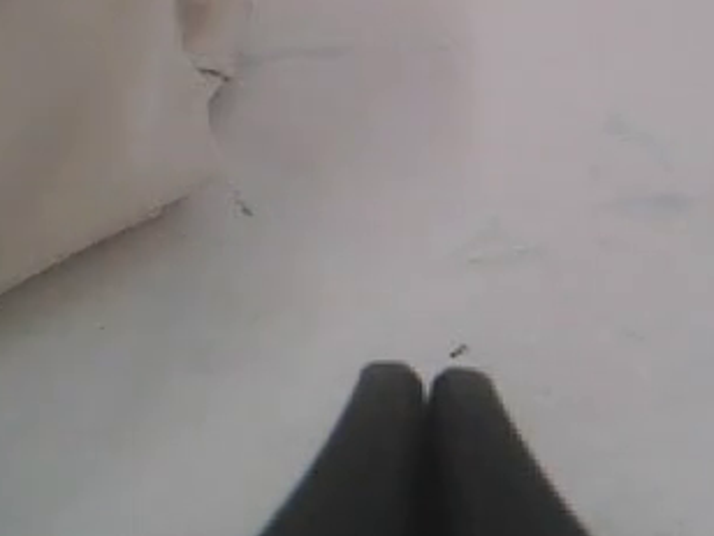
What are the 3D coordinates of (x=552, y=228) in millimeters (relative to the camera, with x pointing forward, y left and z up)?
(409, -71, 14)

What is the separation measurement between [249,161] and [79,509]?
0.163 meters

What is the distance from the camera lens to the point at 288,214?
41.8 centimetres

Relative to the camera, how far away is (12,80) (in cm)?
31.3

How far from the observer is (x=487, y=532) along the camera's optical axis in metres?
0.086

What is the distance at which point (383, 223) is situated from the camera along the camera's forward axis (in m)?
0.412

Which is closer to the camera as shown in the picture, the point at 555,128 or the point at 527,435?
the point at 527,435

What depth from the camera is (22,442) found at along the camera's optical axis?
34.1 centimetres

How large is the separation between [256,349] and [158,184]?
0.066 m

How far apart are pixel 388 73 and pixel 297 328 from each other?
0.162 metres

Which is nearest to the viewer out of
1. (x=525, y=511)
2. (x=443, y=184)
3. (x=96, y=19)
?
(x=525, y=511)

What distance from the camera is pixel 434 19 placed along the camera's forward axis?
1.734ft

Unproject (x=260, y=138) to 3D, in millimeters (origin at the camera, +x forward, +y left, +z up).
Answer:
(455, 38, 52)

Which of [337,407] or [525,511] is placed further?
[337,407]

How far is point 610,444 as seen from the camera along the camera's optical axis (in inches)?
13.14

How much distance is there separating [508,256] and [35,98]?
0.166 metres

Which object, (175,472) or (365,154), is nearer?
(175,472)

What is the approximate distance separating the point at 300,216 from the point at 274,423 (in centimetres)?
9.7

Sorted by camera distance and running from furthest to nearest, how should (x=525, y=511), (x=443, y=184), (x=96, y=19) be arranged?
(x=443, y=184) > (x=96, y=19) > (x=525, y=511)

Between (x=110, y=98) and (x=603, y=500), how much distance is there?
0.184 metres

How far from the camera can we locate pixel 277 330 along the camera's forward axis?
1.221 feet

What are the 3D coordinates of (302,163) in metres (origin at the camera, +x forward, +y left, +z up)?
(0.441, 0.021, 0.040)

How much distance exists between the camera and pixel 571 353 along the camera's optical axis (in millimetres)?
361
